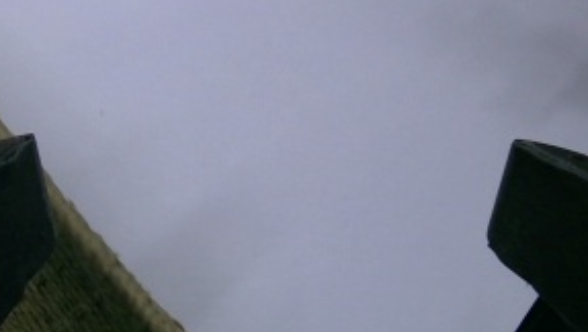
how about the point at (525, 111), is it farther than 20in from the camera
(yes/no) no
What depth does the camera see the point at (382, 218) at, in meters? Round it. 0.28m
